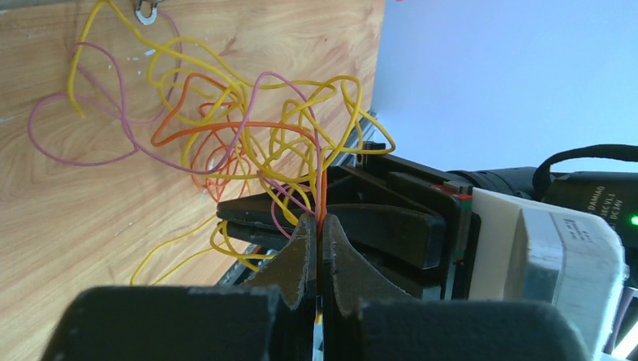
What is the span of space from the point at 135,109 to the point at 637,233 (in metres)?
0.251

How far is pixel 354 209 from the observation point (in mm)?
171

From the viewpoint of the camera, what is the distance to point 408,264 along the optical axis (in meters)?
0.159

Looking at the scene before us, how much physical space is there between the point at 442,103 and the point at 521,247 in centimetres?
73.4

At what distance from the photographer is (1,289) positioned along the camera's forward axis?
0.152 m

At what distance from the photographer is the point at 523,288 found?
4.21 inches

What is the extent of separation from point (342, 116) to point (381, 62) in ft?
0.944

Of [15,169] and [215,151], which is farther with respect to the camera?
[215,151]

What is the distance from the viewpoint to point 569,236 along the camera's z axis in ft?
0.355

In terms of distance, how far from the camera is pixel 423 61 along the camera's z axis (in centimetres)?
76.2

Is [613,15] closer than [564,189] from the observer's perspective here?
No

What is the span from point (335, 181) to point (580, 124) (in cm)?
74.0

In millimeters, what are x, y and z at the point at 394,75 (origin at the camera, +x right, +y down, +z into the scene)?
(173, -241, 798)

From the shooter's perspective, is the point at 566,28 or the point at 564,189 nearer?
the point at 564,189

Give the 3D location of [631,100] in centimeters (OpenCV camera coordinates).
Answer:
(60.1, -15.3, 65.9)

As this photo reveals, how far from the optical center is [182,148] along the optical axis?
9.32 inches

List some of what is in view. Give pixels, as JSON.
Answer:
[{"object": "cables", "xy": [240, 135]}]

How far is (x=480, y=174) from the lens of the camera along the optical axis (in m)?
0.212
